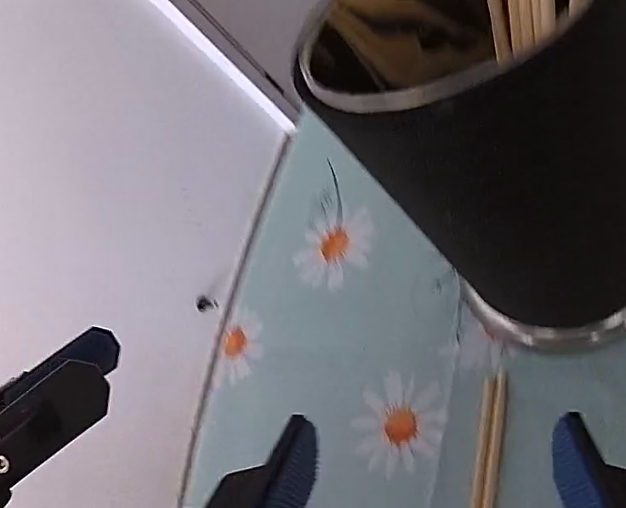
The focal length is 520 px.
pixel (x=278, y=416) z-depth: 31 cm.
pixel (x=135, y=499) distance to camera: 143 cm.
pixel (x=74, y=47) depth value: 131 cm.
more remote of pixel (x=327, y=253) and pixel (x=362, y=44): Pixel (x=327, y=253).
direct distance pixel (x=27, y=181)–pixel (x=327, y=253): 121 cm.
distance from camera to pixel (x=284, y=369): 32 cm.
